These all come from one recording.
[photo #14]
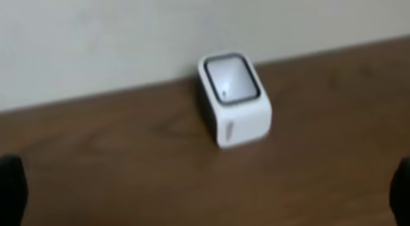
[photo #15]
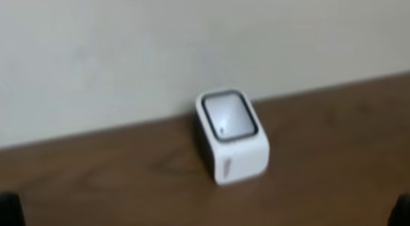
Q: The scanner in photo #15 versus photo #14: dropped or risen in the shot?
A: dropped
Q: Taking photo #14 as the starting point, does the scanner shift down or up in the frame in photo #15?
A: down
